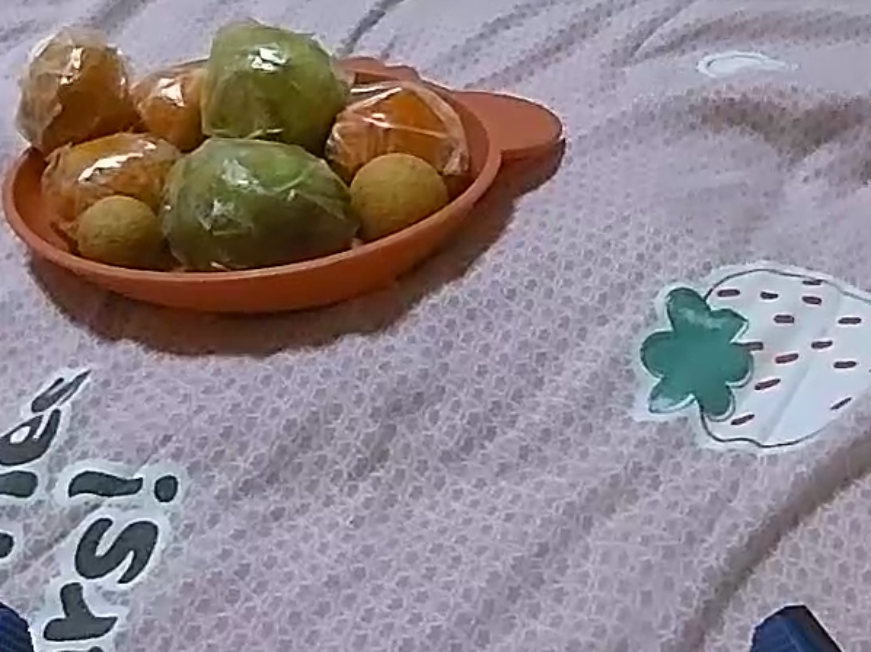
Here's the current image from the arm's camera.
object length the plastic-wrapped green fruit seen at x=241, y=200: 4.7 cm
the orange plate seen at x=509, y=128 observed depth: 25.3 cm
